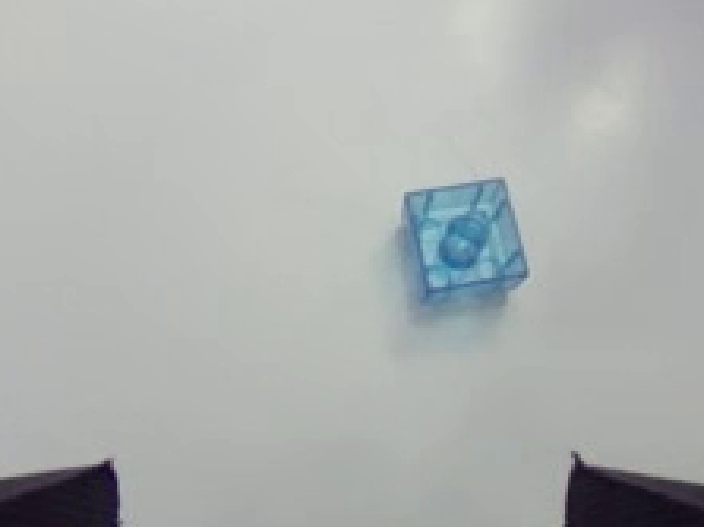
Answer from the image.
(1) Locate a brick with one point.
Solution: (465,241)
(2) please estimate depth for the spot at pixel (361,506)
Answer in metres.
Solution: Roughly 0.210 m from the viewpoint.
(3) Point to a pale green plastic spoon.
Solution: I can't tell, because I don't see any pale green plastic spoon.
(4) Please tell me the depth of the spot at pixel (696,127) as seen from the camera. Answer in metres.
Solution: Somewhere near 0.244 m.
